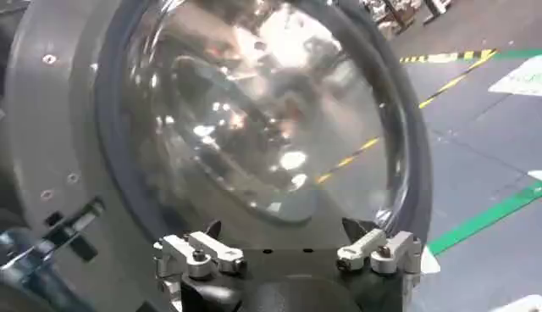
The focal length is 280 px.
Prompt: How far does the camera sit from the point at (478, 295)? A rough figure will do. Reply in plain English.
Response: I'd say 0.55 m.

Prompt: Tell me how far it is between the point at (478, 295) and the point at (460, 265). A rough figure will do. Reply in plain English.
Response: Somewhere around 0.09 m.

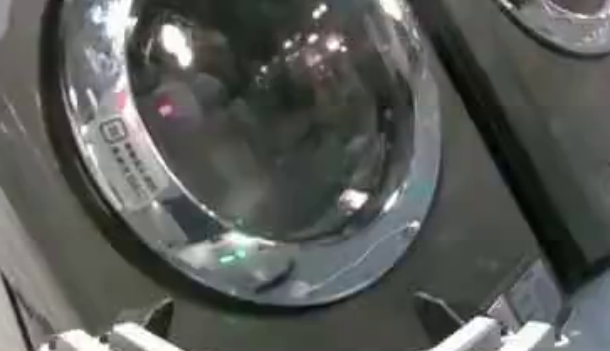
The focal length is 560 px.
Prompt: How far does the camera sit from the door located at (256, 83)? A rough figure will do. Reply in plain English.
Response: I'd say 0.74 m.

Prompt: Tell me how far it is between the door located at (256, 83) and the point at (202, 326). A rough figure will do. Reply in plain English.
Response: Somewhere around 0.32 m.

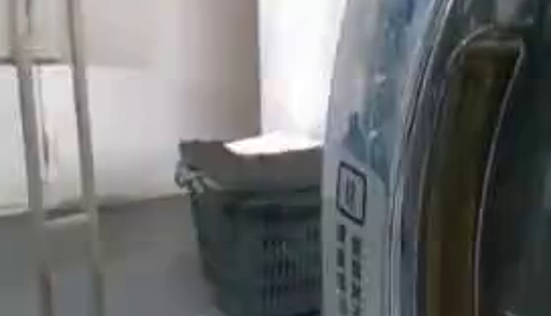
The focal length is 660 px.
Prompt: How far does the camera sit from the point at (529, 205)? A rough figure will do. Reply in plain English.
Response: I'd say 0.25 m.

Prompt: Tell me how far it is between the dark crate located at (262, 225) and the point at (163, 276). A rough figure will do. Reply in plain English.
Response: Somewhere around 0.65 m.

